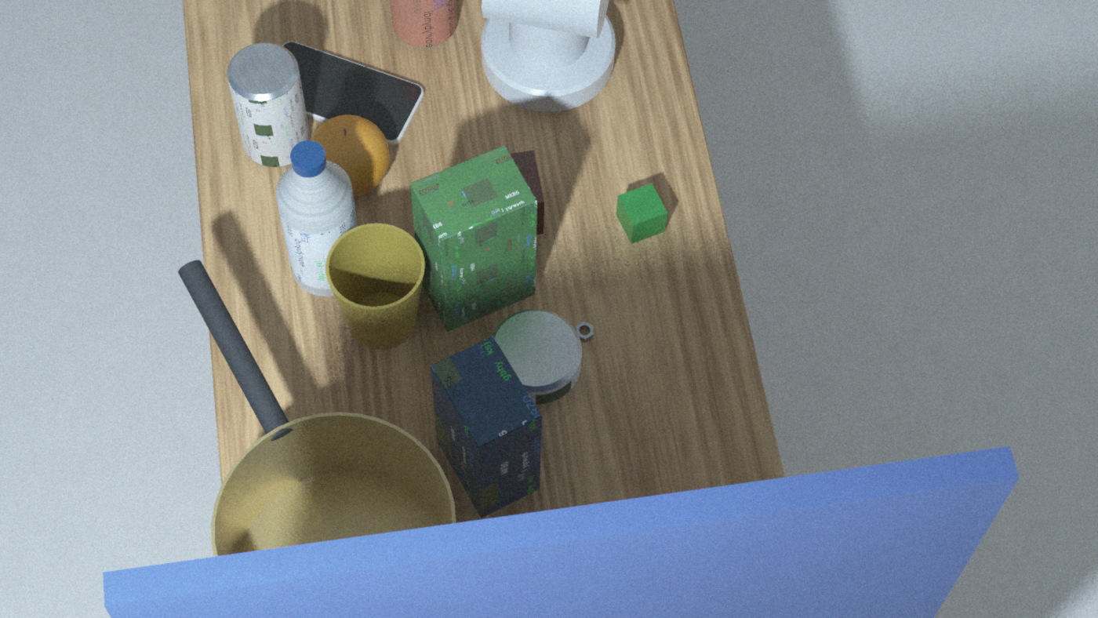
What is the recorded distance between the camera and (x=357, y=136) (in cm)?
176.3

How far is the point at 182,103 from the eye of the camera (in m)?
2.585

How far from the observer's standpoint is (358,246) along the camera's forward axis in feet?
5.566

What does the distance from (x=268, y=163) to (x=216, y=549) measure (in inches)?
17.70

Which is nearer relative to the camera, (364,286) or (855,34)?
(364,286)

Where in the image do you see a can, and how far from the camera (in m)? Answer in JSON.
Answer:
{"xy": [541, 352], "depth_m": 1.699}

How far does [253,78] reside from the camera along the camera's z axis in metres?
1.731

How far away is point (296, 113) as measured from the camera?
5.806ft

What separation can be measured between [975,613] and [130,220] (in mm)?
1199

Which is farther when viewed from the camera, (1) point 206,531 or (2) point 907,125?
(2) point 907,125

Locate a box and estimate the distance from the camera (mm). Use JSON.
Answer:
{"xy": [487, 426], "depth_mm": 1533}

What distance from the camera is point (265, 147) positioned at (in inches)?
70.57

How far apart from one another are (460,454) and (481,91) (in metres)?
0.433

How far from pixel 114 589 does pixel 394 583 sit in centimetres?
15.6

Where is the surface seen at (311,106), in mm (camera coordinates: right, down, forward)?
(-235, -201, 1854)

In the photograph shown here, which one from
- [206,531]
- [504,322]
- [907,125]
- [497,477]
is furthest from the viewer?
[907,125]

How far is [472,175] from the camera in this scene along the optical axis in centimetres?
162.8

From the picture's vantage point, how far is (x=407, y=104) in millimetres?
1857

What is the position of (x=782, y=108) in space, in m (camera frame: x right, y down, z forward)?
(0.324, -0.278, 2.598)
